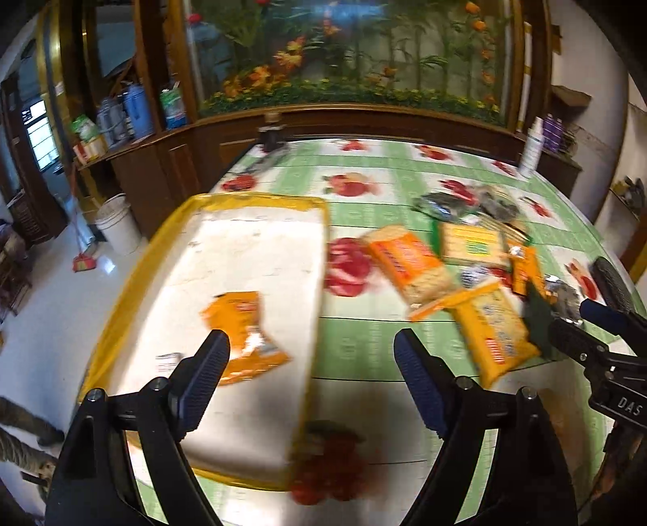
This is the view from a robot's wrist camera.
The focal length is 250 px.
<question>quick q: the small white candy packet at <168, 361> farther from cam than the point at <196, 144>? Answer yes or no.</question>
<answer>no</answer>
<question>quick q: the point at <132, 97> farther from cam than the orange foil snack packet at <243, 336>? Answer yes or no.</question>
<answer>yes</answer>
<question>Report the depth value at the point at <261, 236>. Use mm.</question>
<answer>Looks like 304mm.</answer>
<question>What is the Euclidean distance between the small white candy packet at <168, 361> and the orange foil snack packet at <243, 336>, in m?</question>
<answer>That's roughly 0.074m.</answer>
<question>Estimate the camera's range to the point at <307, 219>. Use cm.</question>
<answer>It's roughly 31.1cm from the lens.</answer>
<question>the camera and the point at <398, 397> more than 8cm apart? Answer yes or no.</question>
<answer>yes</answer>
